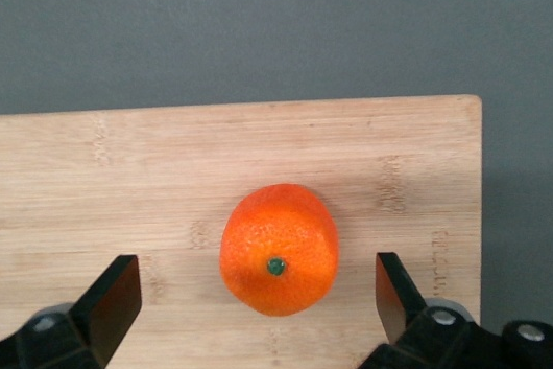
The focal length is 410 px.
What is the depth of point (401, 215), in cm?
25.5
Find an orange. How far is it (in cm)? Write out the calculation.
Location: (280, 245)
Edge pixels: (279, 184), (279, 315)
Apparent size = 315 - 184 = 131 px
Physical size ~ 7.1 cm
Depth = focal length * physical size / apparent size = 410 * 7.1 / 131 = 22.2 cm
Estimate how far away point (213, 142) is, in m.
0.255
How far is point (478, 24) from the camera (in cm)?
25.5
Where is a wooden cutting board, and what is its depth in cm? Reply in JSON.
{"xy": [76, 189], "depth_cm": 26.1}
